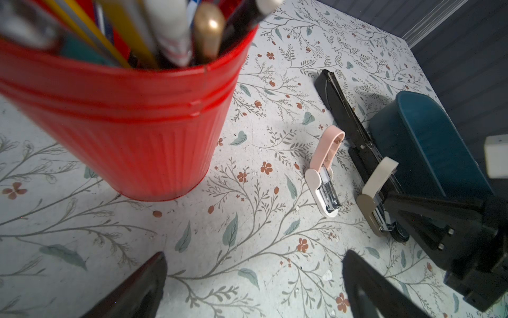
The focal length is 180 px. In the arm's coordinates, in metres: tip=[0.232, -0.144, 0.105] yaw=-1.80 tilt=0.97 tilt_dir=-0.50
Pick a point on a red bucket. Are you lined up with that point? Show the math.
Red bucket: pixel (131, 132)
Where the gripper would land if lowered straight down: (217, 257)
Gap right in the picture ≈ -0.059 m
Gap up in the picture ≈ 0.040 m
Picture right, in the arm's axes = (cos(yaw), sin(yaw)) = (cos(-1.80), sin(-1.80)) = (-0.227, -0.974)
Picture up, in the arm's axes = (-sin(yaw), cos(yaw)) = (0.974, -0.227)
Move = gap right * picture right + gap up * picture up = -0.059 * (-0.227, -0.974) + 0.040 * (0.974, -0.227) = (0.052, 0.048) m
Goal = tip + move = (0.232, -0.144) + (0.052, 0.048) = (0.284, -0.096) m
Distance to move = sqrt(0.052^2 + 0.048^2) = 0.071 m
Lined up (within 0.02 m)? 0.071 >= 0.02, so no
